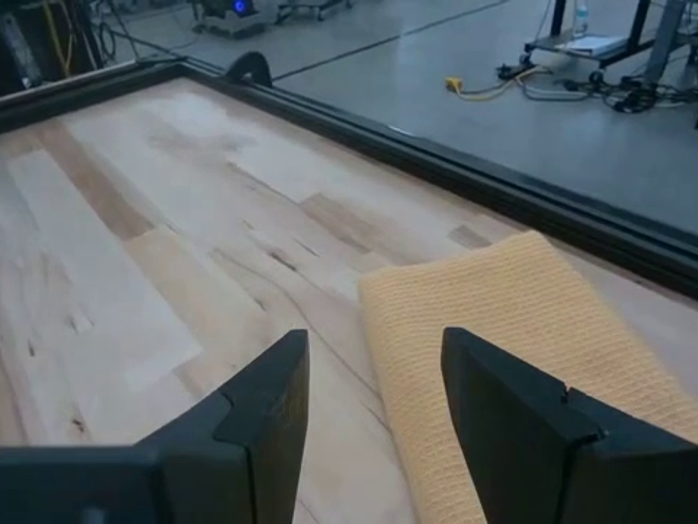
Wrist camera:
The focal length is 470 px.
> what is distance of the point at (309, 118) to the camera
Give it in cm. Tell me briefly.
50 cm.
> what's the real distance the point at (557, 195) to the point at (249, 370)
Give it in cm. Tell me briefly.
roughly 31 cm
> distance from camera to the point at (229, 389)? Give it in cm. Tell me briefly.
About 7 cm from the camera.
